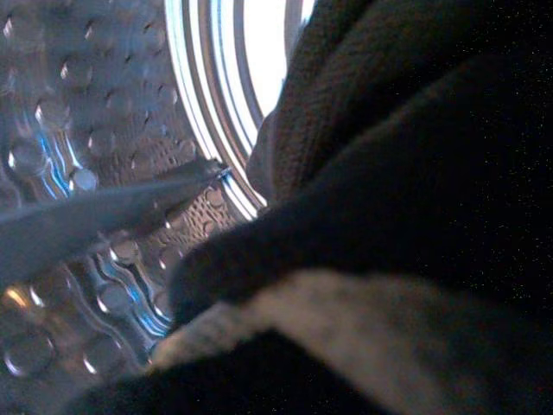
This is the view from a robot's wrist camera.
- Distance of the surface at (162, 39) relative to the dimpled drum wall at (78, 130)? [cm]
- 14.6 cm
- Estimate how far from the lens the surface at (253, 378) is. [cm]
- 6.1 cm
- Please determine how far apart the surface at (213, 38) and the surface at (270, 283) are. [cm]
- 38.3 cm
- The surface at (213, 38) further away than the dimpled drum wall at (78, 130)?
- Yes
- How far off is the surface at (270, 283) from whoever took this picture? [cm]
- 6.8 cm
